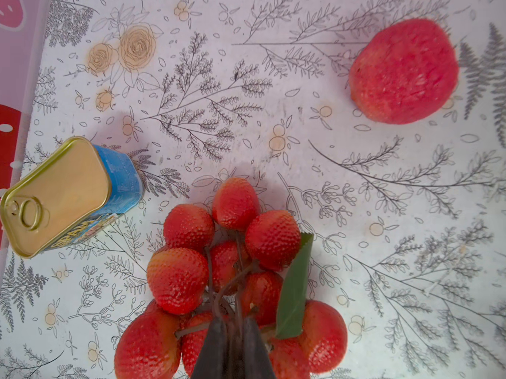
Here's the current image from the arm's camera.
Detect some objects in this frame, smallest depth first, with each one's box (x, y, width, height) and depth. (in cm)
1. red round fruit: [349, 19, 110, 105], 13.0 cm
2. red round fruit: [298, 300, 50, 73], 13.8 cm
3. red round fruit: [146, 248, 62, 67], 14.5 cm
4. red round fruit: [245, 210, 56, 61], 14.7 cm
5. red round fruit: [241, 271, 42, 55], 14.7 cm
6. red round fruit: [212, 177, 48, 54], 16.3 cm
7. red round fruit: [164, 204, 51, 46], 16.5 cm
8. red round fruit: [210, 241, 38, 54], 16.5 cm

